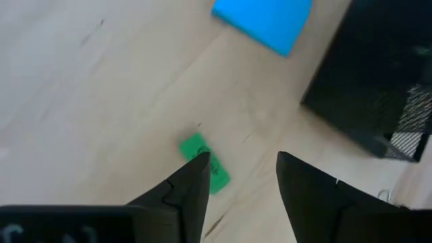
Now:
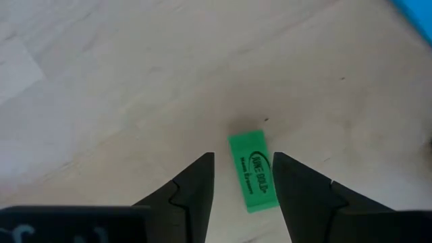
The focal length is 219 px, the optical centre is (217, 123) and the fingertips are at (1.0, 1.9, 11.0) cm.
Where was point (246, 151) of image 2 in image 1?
[193, 149]
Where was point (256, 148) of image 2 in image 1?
[199, 145]
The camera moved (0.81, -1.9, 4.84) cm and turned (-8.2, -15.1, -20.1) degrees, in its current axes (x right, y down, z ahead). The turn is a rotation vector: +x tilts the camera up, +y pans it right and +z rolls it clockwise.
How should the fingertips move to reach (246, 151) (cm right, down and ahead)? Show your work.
In image 1: (193, 149)
Lens distortion: small
Corrected for the turn = (193, 149) rotated by (8.2, 15.1, 20.1) degrees = (248, 118)
Disparity in y = 118 − 151 = -33 px
Pixels from centre = 118 − 123 = -5 px
Depth = (focal length × move down − pixels from centre × move ahead) ÷ disparity = (219 × (-1.9) − (-5) × 4.84) ÷ (-33) = (-416.1 − (-24.2)) ÷ (-33) = -391.9 ÷ (-33) = 11.9 cm
Right of the camera = (x − centre x) × depth ÷ focal length = (246 − 217) × 11.9 ÷ 219 = 1.6 cm
Down from the camera = (y − centre y) × depth ÷ focal length = (151 − 123) × 11.9 ÷ 219 = 1.5 cm
From the fingertips = (right, down, depth) − fingertips = (1.6, 1.5, 11.9) − (1.0, 1.9, 11.0) = (0.6, -0.4, 0.9) cm
Between the fingers? maybe
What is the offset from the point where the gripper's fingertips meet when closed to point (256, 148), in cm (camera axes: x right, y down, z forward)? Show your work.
In image 1: (199, 145)
Lens distortion: small
Corrected for the turn = (199, 145) rotated by (8.2, 15.1, 20.1) degrees = (255, 117)
Disparity in y = 117 − 148 = -31 px
Pixels from centre = 117 − 123 = -6 px
Depth = (focal length × move down − pixels from centre × move ahead) ÷ disparity = (219 × (-1.9) − (-6) × 4.84) ÷ (-31) = (-416.1 − (-29.04)) ÷ (-31) = -387.06 ÷ (-31) = 12.5 cm
Right of the camera = (x − centre x) × depth ÷ focal length = (256 − 217) × 12.5 ÷ 219 = 2.2 cm
Down from the camera = (y − centre y) × depth ÷ focal length = (148 − 123) × 12.5 ÷ 219 = 1.4 cm
From the fingertips = (right, down, depth) − fingertips = (2.2, 1.4, 12.5) − (1.0, 1.9, 11.0) = (1.2, -0.5, 1.5) cm
Between the fingers? no
